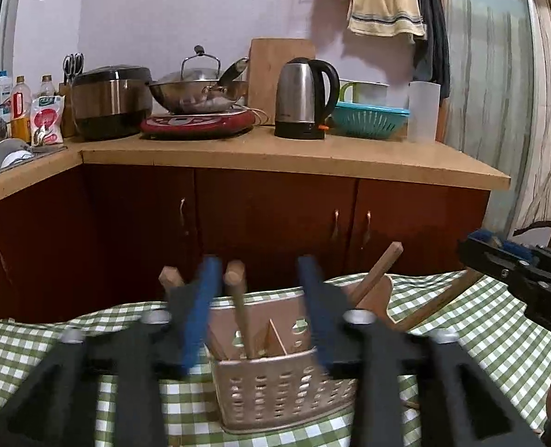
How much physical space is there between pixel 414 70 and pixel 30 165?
51.76 inches

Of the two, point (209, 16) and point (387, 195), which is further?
point (209, 16)

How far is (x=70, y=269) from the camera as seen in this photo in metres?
0.64

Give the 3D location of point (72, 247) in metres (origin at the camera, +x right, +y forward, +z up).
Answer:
(-0.555, 0.643, -0.083)

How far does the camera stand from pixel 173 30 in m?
0.96

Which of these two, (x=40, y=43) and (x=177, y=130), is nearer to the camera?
(x=177, y=130)

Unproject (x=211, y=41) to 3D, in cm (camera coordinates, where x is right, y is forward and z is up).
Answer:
(-25.6, 97.4, 73.6)

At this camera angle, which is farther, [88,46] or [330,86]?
[88,46]

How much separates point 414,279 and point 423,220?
0.15m

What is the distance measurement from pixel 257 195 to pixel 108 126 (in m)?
0.53

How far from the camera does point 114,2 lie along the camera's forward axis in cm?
89.8

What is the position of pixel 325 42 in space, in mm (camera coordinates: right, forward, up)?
(203, 935, 693)

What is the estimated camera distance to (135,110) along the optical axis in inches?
30.93

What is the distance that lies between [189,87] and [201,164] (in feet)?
0.90

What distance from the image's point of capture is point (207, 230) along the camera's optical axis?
68.4 cm

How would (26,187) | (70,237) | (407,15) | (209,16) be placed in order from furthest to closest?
1. (209,16)
2. (407,15)
3. (70,237)
4. (26,187)

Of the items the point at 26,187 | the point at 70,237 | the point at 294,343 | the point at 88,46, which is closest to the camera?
the point at 294,343

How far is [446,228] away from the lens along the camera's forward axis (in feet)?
2.02

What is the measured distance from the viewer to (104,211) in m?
0.71

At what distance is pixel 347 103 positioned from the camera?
78.6 cm

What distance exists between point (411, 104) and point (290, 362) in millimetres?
932

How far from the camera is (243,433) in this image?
24.2 cm

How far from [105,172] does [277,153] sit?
46.2 cm
